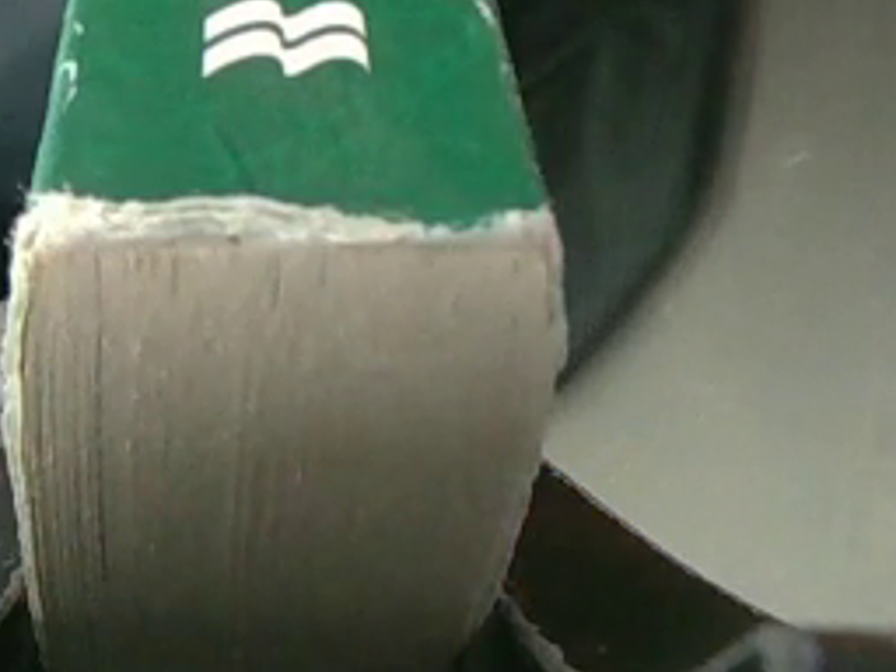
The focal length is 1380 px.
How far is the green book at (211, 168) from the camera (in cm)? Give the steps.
Actual size ~ 2.2 cm
Edges: (36, 168), (533, 168)
Size in pixels = 533 - 36 = 497 px
Depth = focal length * actual size / size in pixels = 1380 * 2.2 / 497 = 6.1 cm
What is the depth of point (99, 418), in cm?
6.1
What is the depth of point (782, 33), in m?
0.33
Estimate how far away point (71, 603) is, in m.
0.07
